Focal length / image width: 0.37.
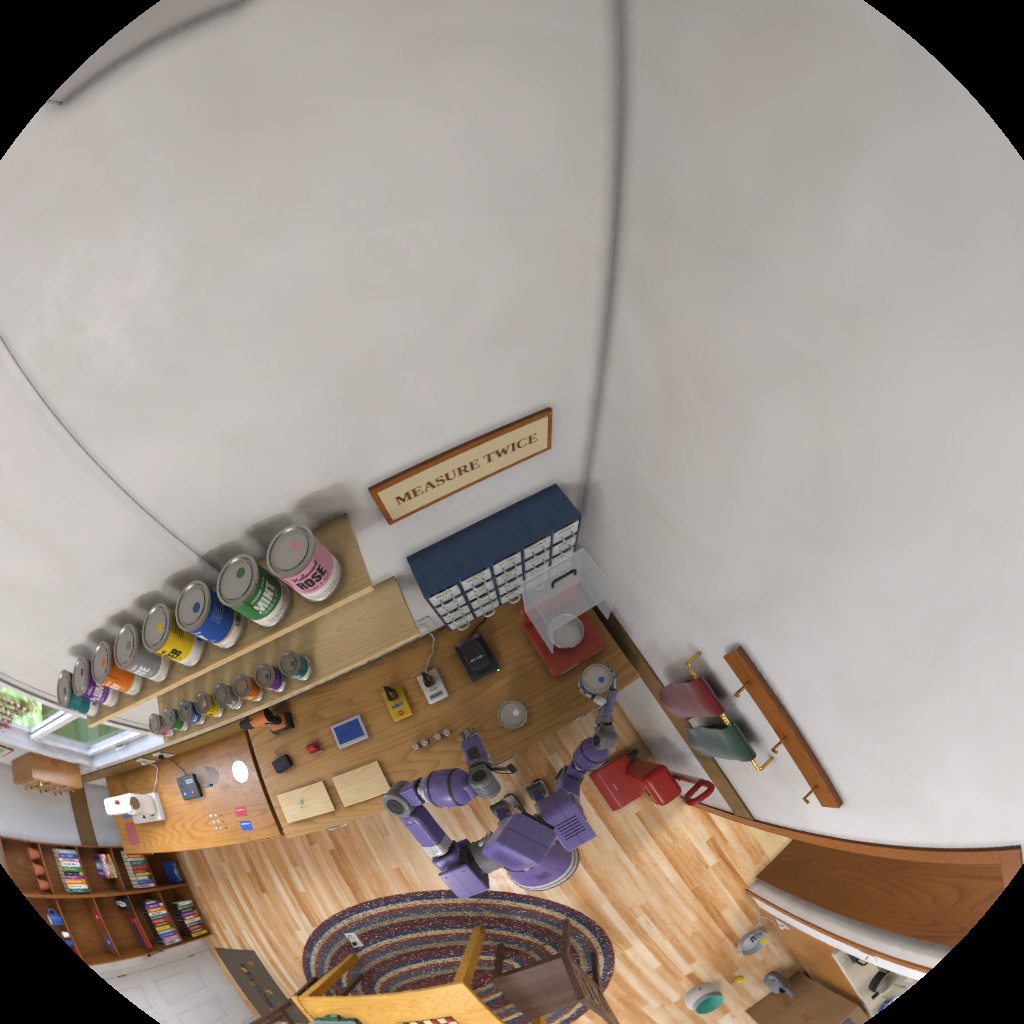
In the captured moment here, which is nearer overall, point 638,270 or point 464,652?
point 638,270

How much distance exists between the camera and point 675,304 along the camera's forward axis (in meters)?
0.55

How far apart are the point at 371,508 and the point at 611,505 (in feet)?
2.32

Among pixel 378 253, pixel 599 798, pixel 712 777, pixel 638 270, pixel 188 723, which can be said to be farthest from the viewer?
pixel 599 798

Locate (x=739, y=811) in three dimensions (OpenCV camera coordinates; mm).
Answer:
(975, 1284, 1025)

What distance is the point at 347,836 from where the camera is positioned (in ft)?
5.30

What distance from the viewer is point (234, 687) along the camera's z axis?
31.19 inches

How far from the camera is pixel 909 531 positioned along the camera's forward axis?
30.6cm

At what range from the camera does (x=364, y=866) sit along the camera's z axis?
1497 mm

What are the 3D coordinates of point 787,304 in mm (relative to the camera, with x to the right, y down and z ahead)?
(379, -285, 360)

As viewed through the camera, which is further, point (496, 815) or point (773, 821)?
point (496, 815)

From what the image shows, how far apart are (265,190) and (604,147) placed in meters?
0.53

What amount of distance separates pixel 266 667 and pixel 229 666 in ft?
0.77

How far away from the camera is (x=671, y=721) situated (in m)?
1.37

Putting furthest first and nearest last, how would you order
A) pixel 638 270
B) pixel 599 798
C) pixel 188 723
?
pixel 599 798
pixel 188 723
pixel 638 270

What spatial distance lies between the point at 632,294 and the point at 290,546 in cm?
80.7

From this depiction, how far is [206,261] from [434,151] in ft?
1.11

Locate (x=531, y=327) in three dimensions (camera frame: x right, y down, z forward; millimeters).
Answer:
(38, -358, 666)

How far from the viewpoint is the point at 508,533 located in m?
1.05

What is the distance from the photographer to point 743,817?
1010 mm

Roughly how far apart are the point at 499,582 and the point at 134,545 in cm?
98.4

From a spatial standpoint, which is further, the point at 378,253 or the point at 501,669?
the point at 501,669

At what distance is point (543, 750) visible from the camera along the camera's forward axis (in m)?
1.96
